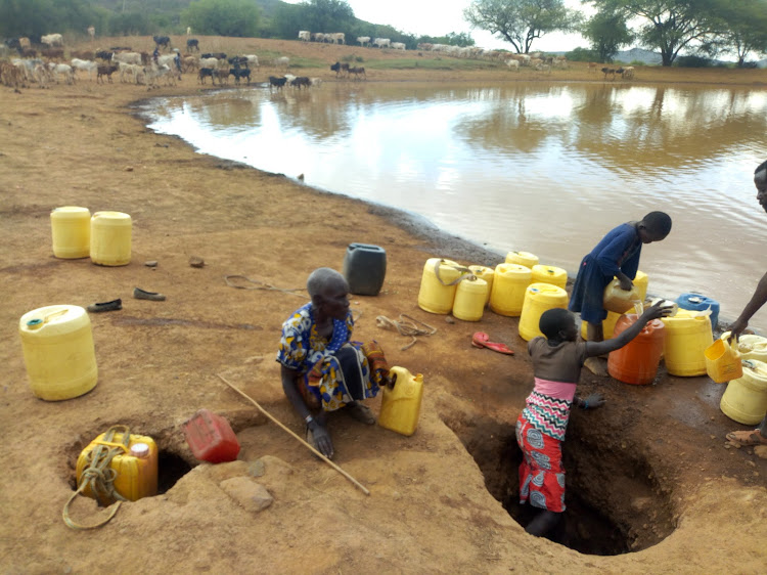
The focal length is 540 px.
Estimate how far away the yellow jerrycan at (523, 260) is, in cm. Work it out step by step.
Endpoints: (506, 255), (538, 262)
Real size ≈ 36.4 cm
Size in the image = √((538 − 506)² + (262 − 255)²) = 33 px
Distance = focal length × real size ÷ size in the image = 540 × 36.4 ÷ 33 = 595.6 cm
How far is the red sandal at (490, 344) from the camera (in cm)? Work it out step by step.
Endpoints: (471, 340), (514, 351)
Real size ≈ 40.6 cm
Size in the image = √((514 − 471)² + (351 − 340)²) = 44 px
Distance = focal length × real size ÷ size in the image = 540 × 40.6 ÷ 44 = 498.3 cm
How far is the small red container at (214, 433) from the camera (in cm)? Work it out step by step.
Endpoints: (184, 436), (236, 436)
Real size ≈ 28.2 cm
Size in the image = 236 − 184 = 52 px
Distance = focal length × real size ÷ size in the image = 540 × 28.2 ÷ 52 = 292.8 cm
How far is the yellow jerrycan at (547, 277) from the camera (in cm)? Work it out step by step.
Endpoints: (531, 271), (567, 279)
Real size ≈ 37.8 cm
Size in the image = √((567 − 531)² + (279 − 271)²) = 37 px
Distance = focal length × real size ÷ size in the image = 540 × 37.8 ÷ 37 = 551.7 cm
